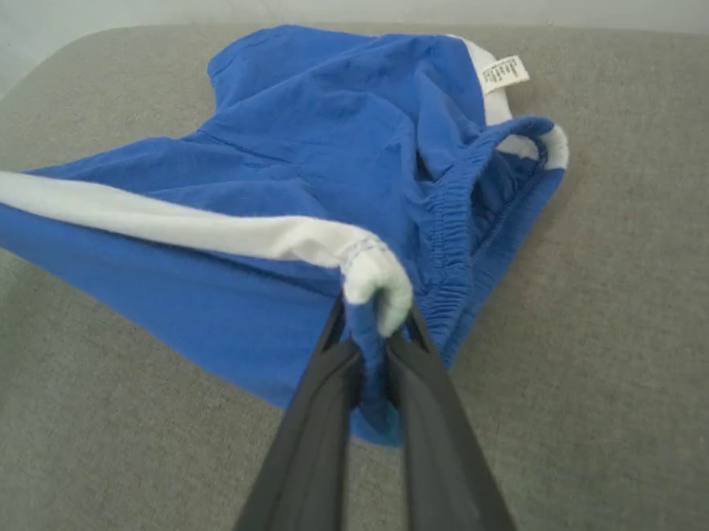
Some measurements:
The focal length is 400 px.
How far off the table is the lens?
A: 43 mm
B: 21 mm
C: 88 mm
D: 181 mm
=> D
